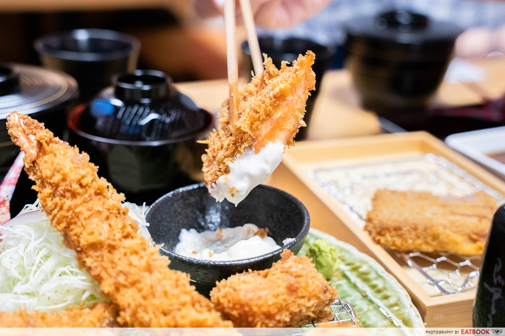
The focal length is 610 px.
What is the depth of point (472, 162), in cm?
50.1
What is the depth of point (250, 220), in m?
0.386
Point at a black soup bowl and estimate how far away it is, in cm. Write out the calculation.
Pixel: (226, 216)
Edge pixels: (150, 232), (309, 221)
Size in the image = √((309 − 150)² + (232 − 221)²) = 159 px
Actual size ≈ 9.6 cm
Depth = focal length × actual size / size in the image = 610 × 9.6 / 159 = 36.8 cm
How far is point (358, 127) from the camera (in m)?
0.585
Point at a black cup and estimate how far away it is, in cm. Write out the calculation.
Pixel: (89, 56)
Edge pixels: (38, 54), (137, 59)
Size in the image = √((137 − 38)² + (59 − 54)²) = 99 px
Actual size ≈ 9.6 cm
Depth = focal length × actual size / size in the image = 610 × 9.6 / 99 = 59.2 cm
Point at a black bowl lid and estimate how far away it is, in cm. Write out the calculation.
Pixel: (141, 112)
Edge pixels: (73, 113), (208, 112)
Size in the image = √((208 − 73)² + (113 − 112)²) = 135 px
Actual size ≈ 9.2 cm
Depth = focal length × actual size / size in the image = 610 × 9.2 / 135 = 41.6 cm
